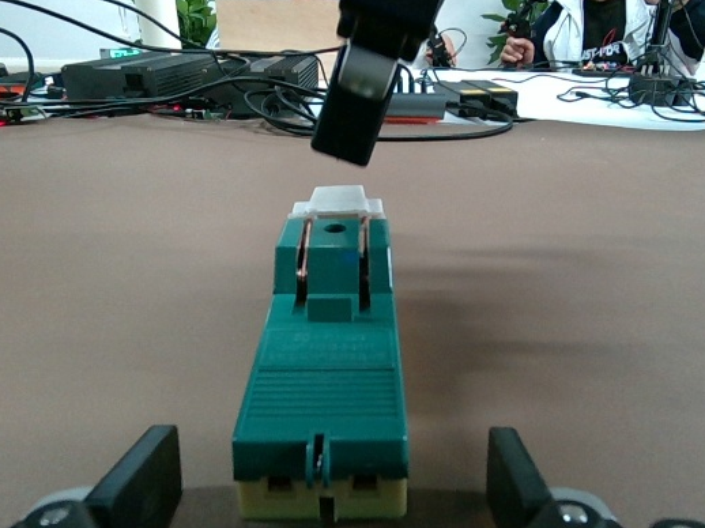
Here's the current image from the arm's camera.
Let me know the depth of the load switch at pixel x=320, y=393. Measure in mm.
About 144 mm.
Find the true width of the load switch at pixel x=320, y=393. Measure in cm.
I'd estimate 4.3 cm.
